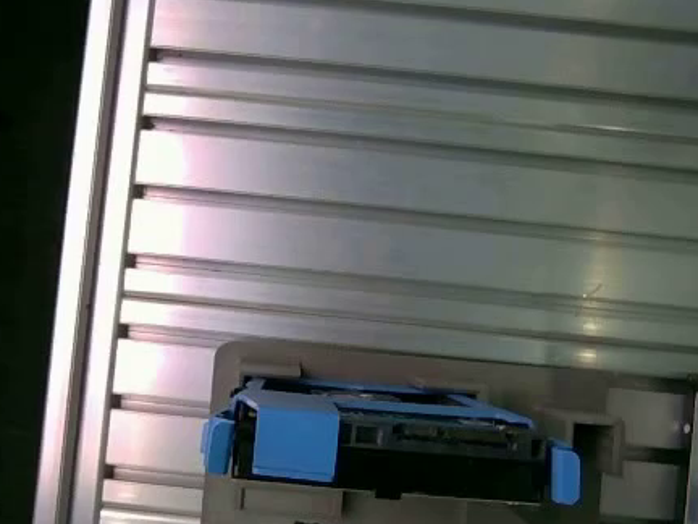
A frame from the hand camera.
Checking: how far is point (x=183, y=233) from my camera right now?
Its depth is about 356 mm.
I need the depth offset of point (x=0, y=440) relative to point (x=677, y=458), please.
The gap is 704 mm.
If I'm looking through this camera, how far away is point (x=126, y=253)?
Around 352 mm.
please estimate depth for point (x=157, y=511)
It's roughly 340 mm from the lens.
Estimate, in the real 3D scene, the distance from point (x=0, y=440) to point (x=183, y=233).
It comes to 955 mm.
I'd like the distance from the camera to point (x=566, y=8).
Roughly 386 mm.
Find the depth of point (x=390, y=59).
Point (x=390, y=59) sits about 375 mm away.
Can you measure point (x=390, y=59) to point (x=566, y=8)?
About 105 mm apart.
